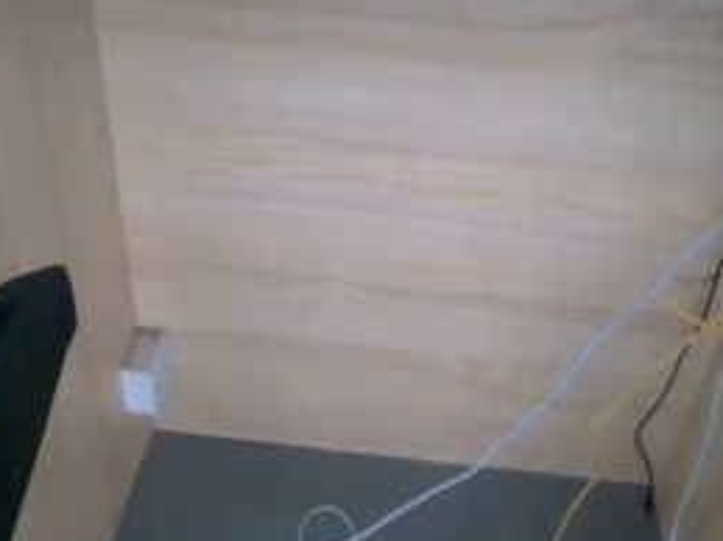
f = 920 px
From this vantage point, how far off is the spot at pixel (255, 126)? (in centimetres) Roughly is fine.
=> Around 106 cm.
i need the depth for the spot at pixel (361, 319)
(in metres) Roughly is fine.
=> Around 1.22 m.
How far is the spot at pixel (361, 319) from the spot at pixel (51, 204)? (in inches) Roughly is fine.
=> Around 17 in.
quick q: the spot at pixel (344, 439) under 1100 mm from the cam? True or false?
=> False.
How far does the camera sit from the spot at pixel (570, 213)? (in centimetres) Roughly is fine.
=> Around 109 cm.
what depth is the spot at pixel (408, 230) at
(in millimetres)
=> Around 1125 mm.
